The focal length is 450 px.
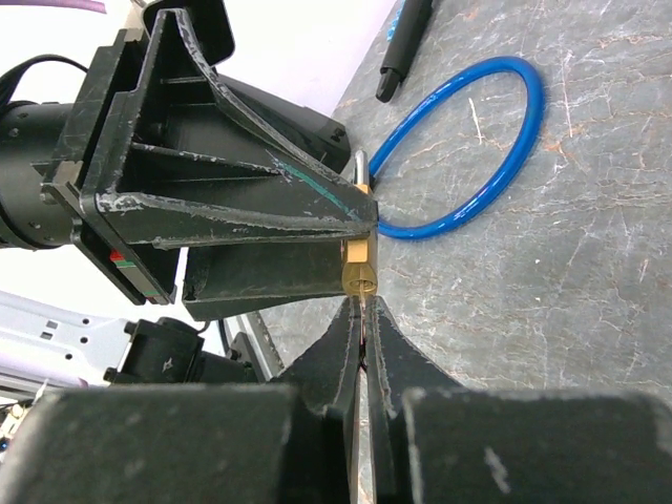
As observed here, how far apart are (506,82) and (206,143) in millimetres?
309

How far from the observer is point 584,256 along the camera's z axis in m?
0.252

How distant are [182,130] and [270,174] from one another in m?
0.040

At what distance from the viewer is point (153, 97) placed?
162mm

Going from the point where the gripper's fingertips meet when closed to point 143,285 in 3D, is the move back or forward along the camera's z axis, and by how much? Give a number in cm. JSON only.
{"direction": "forward", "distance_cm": 2.4}

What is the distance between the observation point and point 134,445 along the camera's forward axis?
3.3cm

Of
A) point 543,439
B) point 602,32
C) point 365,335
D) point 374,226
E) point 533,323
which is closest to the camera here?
point 543,439

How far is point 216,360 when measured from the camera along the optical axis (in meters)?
0.520

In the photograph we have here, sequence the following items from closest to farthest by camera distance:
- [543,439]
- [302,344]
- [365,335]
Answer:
[543,439]
[365,335]
[302,344]

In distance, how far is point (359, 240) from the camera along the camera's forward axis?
15.1 centimetres

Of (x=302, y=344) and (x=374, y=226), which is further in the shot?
(x=302, y=344)

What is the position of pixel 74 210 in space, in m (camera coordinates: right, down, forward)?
(-0.080, -0.013, 0.144)

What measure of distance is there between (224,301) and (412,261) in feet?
0.751

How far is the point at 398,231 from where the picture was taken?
1.332 feet

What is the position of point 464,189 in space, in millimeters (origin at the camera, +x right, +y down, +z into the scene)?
(107, -52, 368)

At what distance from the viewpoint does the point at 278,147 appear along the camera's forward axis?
0.162 metres

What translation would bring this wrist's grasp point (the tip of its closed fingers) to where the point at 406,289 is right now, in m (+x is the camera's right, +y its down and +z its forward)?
(0.050, 0.014, 0.228)

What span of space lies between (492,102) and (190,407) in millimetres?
407

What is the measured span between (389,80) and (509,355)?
1.269 feet

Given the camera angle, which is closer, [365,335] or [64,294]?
[365,335]

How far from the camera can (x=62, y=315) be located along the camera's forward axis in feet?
1.496

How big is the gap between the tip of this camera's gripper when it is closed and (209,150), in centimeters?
7.7

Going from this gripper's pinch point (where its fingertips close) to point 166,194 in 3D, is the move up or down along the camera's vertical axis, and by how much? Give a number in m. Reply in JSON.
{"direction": "up", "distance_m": 0.036}

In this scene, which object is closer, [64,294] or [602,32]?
[602,32]

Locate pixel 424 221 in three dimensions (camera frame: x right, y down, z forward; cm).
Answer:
(7.9, -2.7, 39.8)

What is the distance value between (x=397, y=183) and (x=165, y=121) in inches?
12.68

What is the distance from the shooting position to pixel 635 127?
0.258 m
